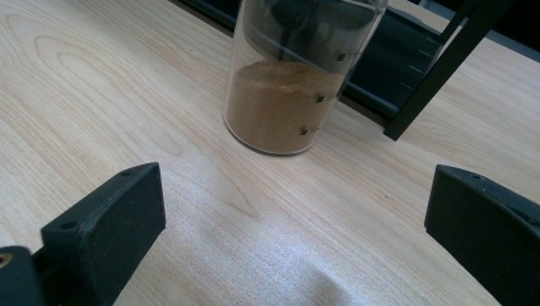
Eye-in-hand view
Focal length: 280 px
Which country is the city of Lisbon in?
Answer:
Lisbon is in Portugal.
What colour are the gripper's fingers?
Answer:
The gripper's fingers are black.
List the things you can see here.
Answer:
Clear container of brown powder, wooden surface, black frame, two gripper fingers.
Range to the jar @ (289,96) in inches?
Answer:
3.4 inches
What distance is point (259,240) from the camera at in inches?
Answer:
3.3 inches
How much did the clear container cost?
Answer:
Can't tell from the photo.
